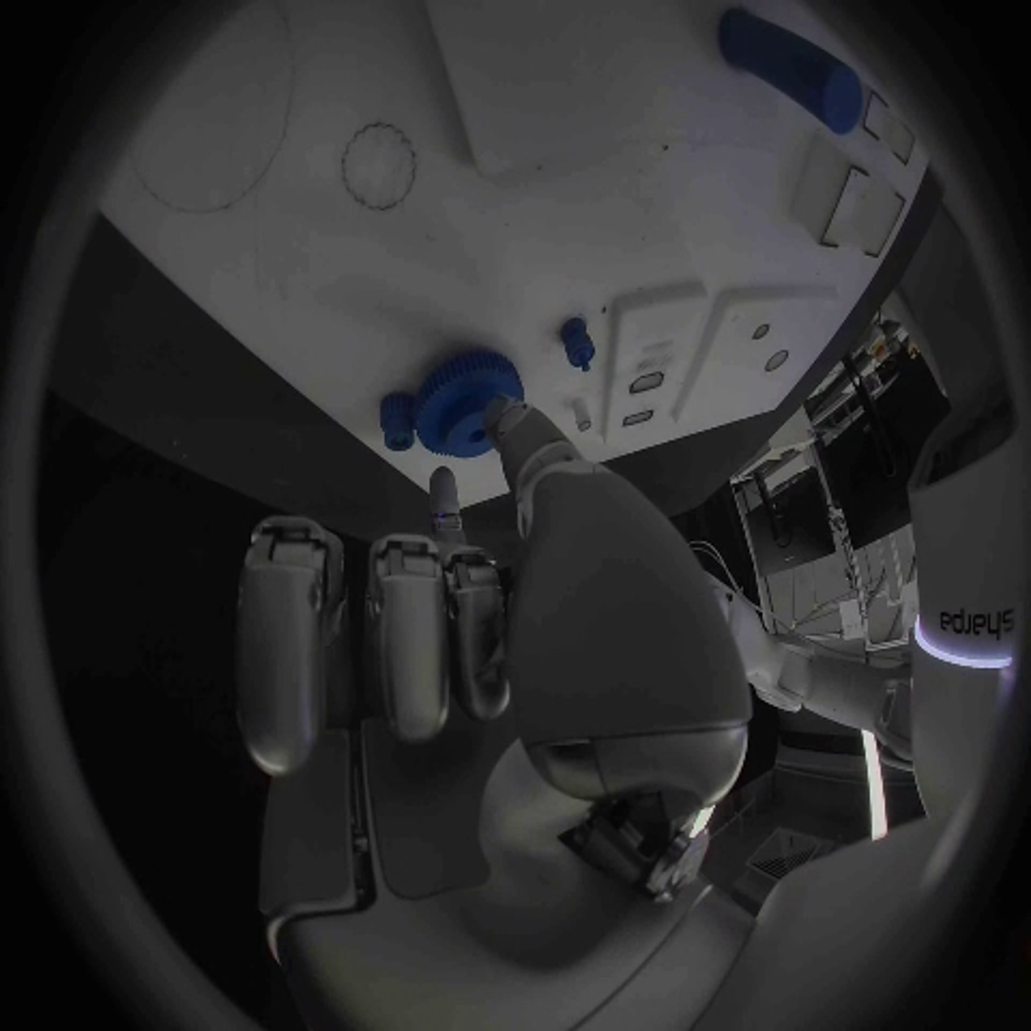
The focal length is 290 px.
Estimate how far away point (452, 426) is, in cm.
14.6
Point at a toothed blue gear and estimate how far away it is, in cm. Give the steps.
Pixel: (452, 402)
Edges: (433, 450), (497, 355)
Apparent span = √((497 - 433)² + (450 - 355)²) = 115 px
Real span ≈ 5.5 cm
Distance from the camera = focal length × real span / apparent span = 290 × 5.5 / 115 = 13.9 cm
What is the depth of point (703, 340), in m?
0.140
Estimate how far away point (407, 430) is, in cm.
14.6
